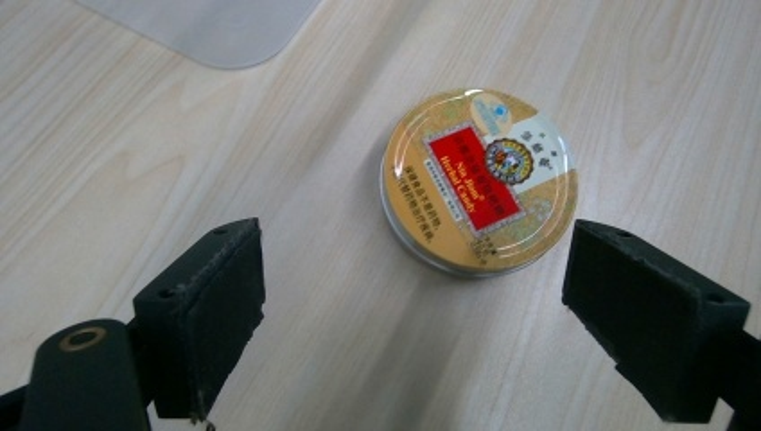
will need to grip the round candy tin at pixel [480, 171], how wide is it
Edge to edge, the round candy tin at pixel [480, 171] spans 7.1 cm.
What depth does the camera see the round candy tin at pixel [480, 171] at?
The round candy tin at pixel [480, 171] sits 14.0 cm from the camera.
